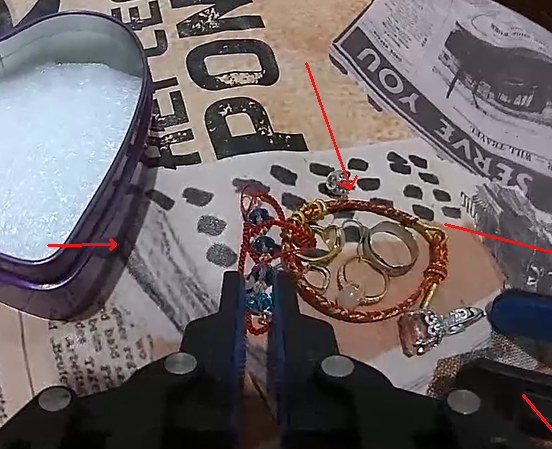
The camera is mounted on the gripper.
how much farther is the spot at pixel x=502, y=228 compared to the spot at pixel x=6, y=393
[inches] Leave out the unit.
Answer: 3.7
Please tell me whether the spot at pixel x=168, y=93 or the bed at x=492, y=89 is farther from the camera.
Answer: bed at x=492, y=89
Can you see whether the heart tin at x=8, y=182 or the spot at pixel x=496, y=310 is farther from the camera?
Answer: spot at pixel x=496, y=310
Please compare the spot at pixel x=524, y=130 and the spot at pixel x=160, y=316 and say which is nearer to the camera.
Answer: spot at pixel x=160, y=316
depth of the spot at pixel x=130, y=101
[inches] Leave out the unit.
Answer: 4.5
